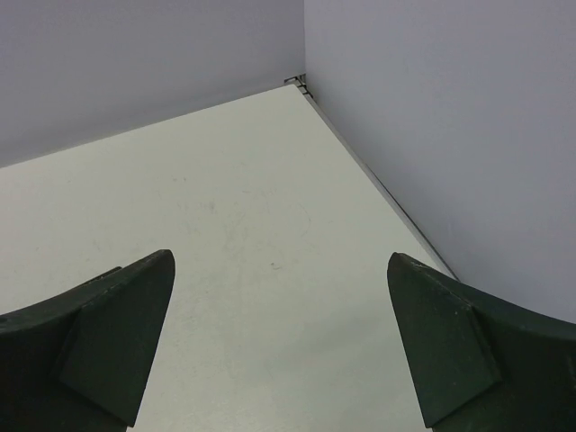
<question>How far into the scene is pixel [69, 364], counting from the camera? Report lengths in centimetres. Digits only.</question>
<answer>7.7</answer>
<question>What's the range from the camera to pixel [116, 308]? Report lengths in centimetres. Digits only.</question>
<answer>9.8</answer>
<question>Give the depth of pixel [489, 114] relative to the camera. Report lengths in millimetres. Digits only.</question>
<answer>336</answer>
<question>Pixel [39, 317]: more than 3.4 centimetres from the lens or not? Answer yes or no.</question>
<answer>Yes.</answer>
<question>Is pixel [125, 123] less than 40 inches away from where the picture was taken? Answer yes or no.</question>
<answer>Yes.</answer>
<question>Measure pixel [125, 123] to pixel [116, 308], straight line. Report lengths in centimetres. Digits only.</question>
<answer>65.7</answer>
